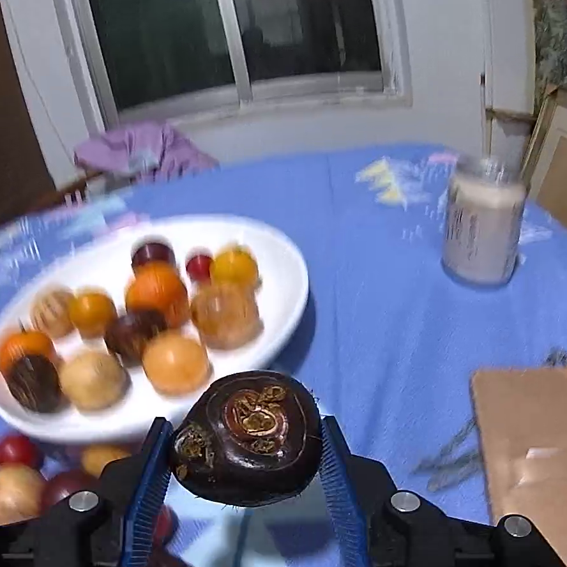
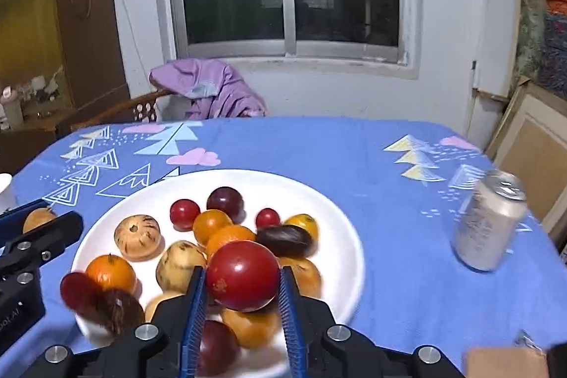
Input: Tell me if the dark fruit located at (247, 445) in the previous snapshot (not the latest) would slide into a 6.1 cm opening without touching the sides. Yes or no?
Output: yes
